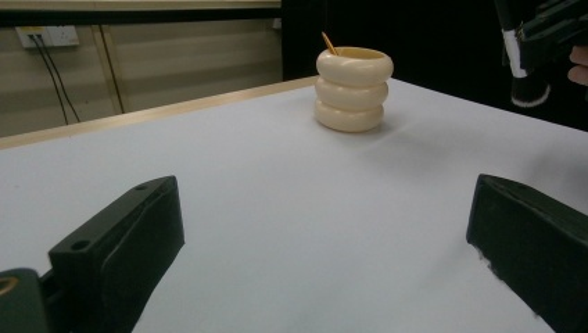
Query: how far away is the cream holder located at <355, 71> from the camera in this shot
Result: roughly 37.3 cm
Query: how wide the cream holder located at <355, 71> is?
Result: roughly 9.8 cm
